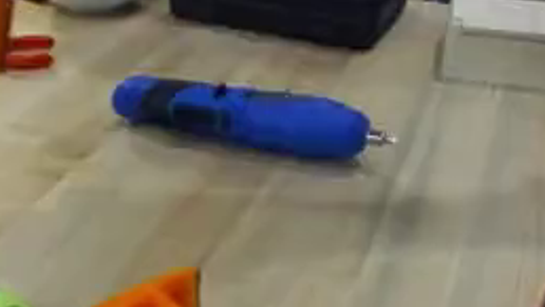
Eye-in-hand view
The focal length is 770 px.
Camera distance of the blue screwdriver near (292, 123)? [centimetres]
57.3 centimetres
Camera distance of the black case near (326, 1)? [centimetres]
76.5 centimetres
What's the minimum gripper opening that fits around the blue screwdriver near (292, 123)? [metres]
0.043 metres
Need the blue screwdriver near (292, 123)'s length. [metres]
0.222 metres
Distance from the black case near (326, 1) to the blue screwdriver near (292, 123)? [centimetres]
25.5 centimetres
